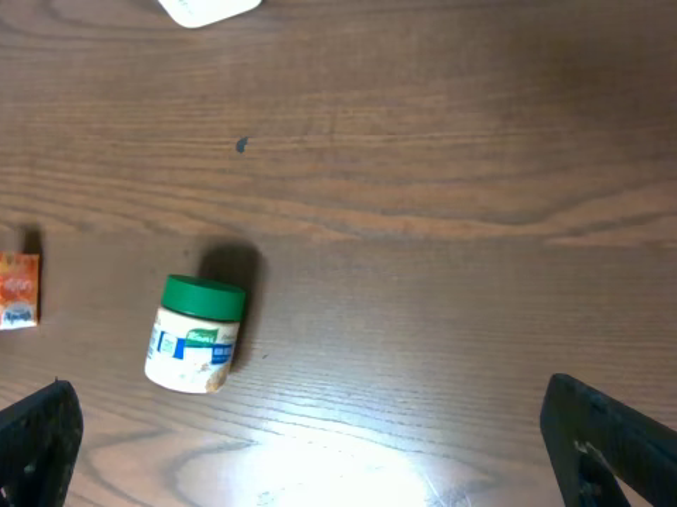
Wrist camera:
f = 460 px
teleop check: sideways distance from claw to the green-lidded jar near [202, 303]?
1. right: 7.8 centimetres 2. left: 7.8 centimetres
2
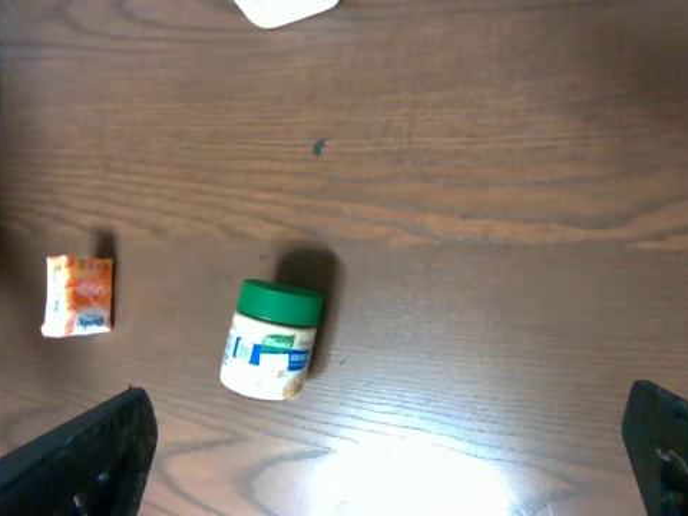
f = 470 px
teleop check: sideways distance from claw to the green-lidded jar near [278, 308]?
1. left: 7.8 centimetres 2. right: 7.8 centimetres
1
